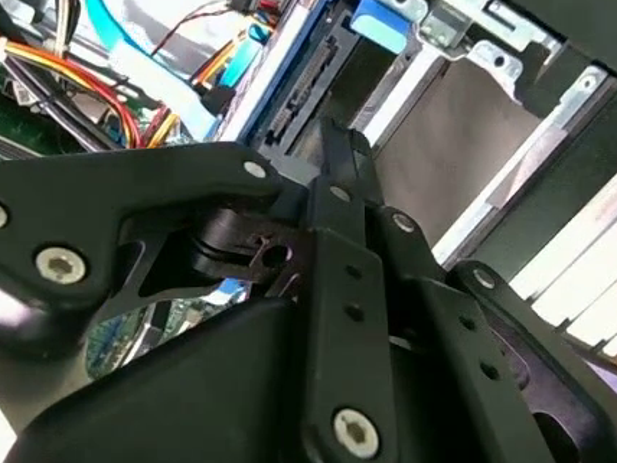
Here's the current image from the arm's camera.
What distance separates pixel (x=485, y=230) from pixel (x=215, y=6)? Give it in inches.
8.0 inches
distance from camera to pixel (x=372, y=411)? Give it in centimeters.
7.0 centimeters
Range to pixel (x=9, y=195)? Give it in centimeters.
7.6 centimeters
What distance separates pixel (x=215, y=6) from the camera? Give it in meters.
0.305 meters
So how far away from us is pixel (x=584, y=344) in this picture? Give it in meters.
0.453 meters
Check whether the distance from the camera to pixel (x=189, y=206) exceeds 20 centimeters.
no
